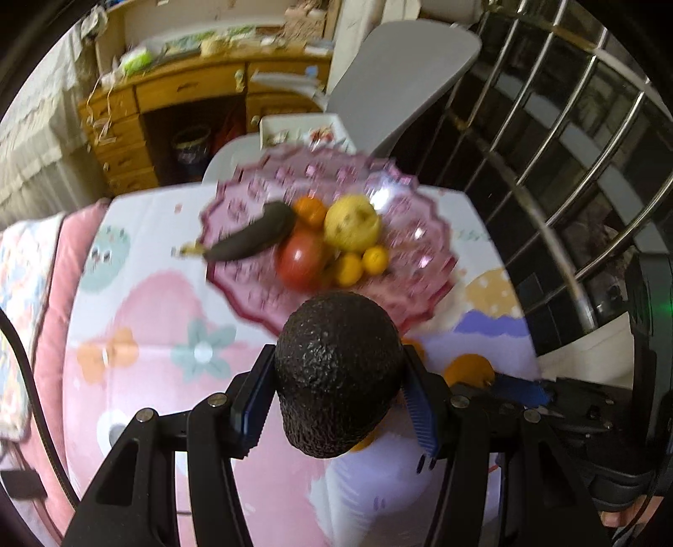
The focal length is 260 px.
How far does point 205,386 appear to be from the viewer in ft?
0.726

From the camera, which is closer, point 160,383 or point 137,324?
point 160,383

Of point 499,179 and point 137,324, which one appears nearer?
point 137,324

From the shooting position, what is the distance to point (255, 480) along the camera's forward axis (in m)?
0.185

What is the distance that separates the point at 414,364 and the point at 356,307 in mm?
34

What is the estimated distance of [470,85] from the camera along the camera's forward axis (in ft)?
1.499

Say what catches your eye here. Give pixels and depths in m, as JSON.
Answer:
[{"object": "wooden desk", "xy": [177, 97], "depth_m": 0.686}, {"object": "red apple", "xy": [300, 259], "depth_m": 0.233}, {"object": "blackened banana", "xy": [253, 238], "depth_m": 0.209}, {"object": "dark bumpy avocado", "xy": [339, 370], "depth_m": 0.089}, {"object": "pastel cartoon cloth", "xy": [160, 337], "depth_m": 0.234}, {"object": "grey chair", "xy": [400, 84], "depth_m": 0.409}]

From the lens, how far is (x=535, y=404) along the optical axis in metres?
0.123

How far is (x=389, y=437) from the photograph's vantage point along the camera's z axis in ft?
0.736

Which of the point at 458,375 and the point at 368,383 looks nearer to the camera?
the point at 368,383

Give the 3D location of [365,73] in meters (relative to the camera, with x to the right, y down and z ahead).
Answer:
(0.082, -0.571, 0.520)

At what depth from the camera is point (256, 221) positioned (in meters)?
0.222

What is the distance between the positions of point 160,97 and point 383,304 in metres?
1.156

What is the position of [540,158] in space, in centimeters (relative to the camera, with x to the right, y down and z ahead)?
(40.2, -24.9, 34.2)

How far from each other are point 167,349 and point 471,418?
278mm

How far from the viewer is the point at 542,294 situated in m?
0.390

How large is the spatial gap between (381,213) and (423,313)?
0.547 ft

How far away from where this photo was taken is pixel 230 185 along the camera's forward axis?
0.269 m
